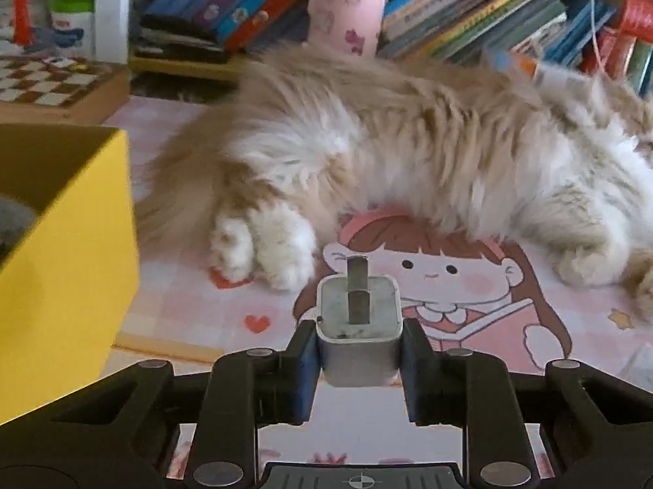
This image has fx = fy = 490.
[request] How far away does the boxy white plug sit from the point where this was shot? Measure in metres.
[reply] That's 0.117 m.
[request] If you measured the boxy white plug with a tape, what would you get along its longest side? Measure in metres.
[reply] It's about 0.035 m long.
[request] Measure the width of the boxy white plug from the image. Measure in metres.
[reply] roughly 0.022 m
